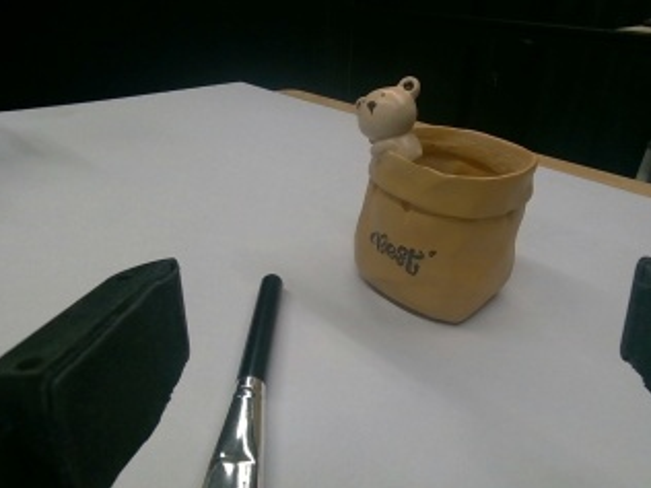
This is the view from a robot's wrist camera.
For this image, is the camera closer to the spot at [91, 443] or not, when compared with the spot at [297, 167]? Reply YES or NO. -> YES.
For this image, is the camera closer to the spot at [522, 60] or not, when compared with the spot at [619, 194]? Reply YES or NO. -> NO.
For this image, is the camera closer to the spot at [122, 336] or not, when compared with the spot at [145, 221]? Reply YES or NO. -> YES.
